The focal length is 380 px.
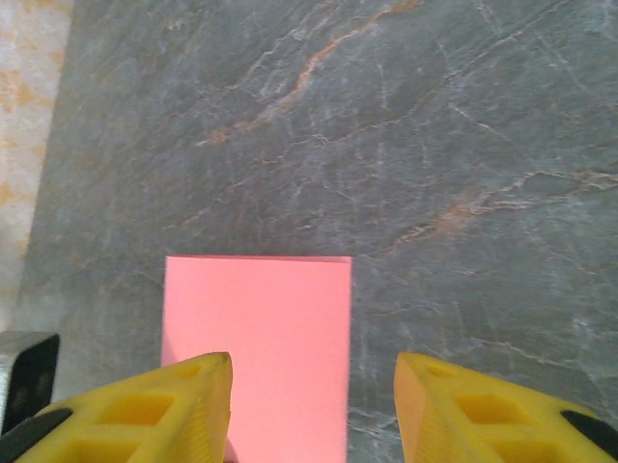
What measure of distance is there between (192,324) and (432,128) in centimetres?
13.3

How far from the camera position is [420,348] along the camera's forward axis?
0.14m

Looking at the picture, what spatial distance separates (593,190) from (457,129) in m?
0.05

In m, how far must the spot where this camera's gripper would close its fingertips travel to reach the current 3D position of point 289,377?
0.08

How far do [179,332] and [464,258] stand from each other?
0.414 feet

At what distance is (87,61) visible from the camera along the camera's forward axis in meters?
0.43

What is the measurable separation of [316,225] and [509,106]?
95 millimetres

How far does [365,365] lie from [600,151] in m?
0.11

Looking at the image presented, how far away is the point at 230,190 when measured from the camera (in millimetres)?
231

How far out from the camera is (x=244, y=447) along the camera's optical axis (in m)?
0.17

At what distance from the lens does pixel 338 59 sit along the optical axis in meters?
0.19

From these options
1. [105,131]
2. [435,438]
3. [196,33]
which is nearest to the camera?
[435,438]

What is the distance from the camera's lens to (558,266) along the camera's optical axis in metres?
0.12

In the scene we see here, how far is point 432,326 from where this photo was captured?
142mm

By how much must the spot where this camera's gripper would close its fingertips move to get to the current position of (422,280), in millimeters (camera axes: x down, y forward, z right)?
(-15, 53, 42)

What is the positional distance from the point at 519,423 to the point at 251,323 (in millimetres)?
124

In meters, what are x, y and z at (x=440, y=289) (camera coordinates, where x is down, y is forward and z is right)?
(0.023, 0.142, 0.048)

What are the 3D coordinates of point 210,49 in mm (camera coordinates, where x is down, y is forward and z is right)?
(-126, 265, -73)

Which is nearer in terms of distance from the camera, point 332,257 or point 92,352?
point 332,257

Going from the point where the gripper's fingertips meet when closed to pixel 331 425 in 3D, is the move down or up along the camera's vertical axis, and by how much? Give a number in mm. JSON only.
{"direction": "down", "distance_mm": 49}

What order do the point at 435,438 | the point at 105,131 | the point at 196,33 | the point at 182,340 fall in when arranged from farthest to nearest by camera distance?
the point at 105,131, the point at 196,33, the point at 182,340, the point at 435,438

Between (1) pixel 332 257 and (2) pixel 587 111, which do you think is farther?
(1) pixel 332 257

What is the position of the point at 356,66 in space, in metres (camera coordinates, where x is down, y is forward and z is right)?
(-0.078, 0.180, 0.021)

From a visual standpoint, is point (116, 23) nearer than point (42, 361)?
No

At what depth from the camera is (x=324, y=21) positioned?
0.20 meters

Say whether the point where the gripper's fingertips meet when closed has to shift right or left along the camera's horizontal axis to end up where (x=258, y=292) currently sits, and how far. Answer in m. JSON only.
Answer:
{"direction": "left", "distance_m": 0.025}

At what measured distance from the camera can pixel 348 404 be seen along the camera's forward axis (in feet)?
0.53
